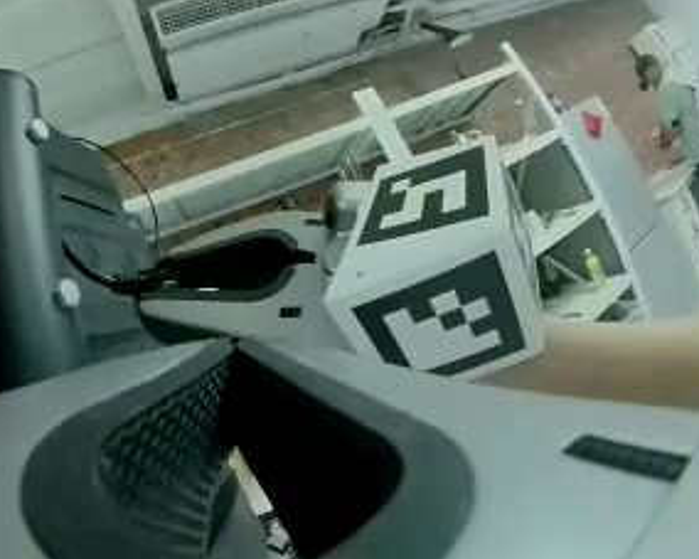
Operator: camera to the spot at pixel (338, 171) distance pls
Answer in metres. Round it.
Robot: 2.4 m
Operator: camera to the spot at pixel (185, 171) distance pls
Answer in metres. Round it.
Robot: 2.1 m
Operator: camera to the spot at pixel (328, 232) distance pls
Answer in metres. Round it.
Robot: 0.2 m
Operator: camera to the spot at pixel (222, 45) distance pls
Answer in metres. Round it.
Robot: 1.7 m
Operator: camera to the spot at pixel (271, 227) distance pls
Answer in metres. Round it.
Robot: 0.2 m
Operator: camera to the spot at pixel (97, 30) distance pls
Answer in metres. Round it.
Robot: 1.4 m
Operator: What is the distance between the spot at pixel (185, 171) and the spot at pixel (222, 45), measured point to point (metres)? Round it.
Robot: 0.8 m
